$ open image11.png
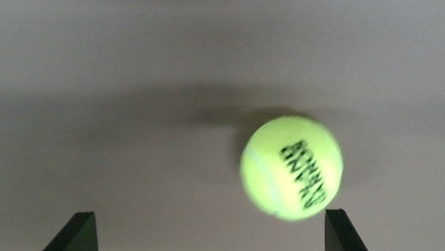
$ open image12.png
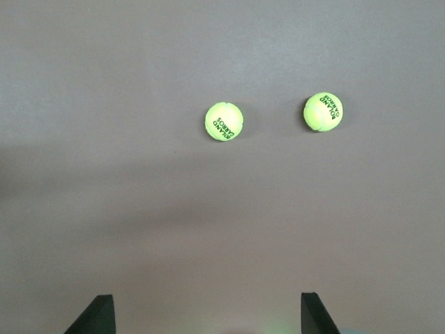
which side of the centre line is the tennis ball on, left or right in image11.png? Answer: Right
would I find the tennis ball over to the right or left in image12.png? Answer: Right
